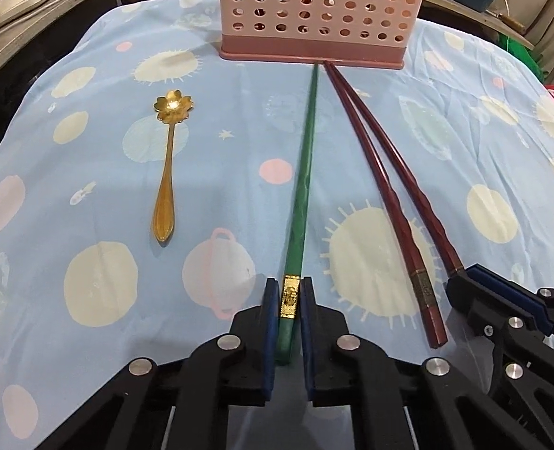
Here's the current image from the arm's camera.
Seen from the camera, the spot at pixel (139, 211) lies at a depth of 14.7 cm.
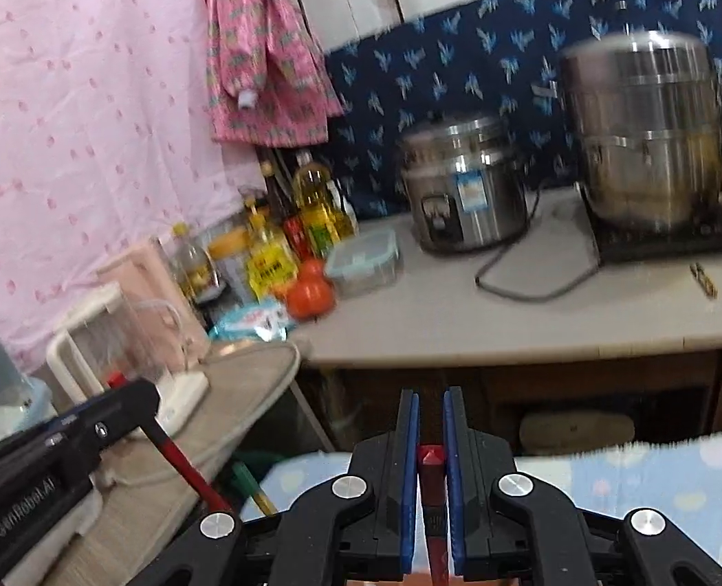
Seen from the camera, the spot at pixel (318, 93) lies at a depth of 100.7 cm.
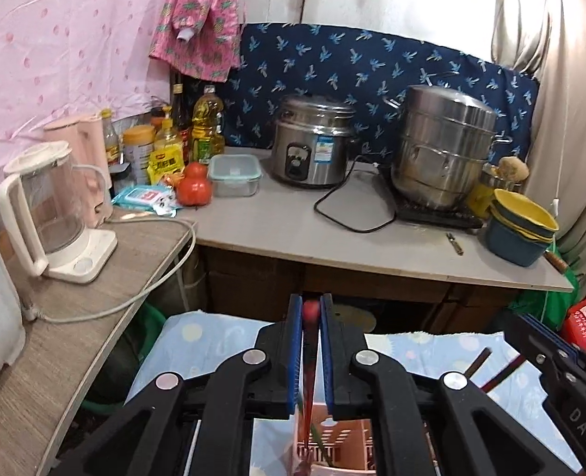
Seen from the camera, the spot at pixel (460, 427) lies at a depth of 4.4 cm.
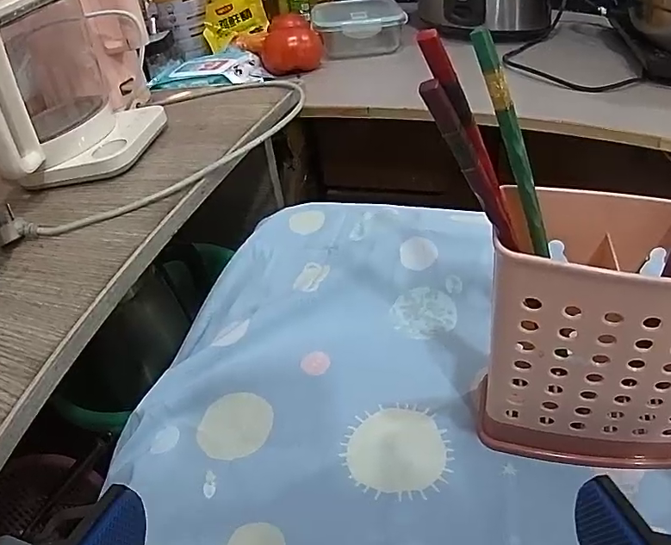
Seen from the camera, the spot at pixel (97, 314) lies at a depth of 36.5 cm.
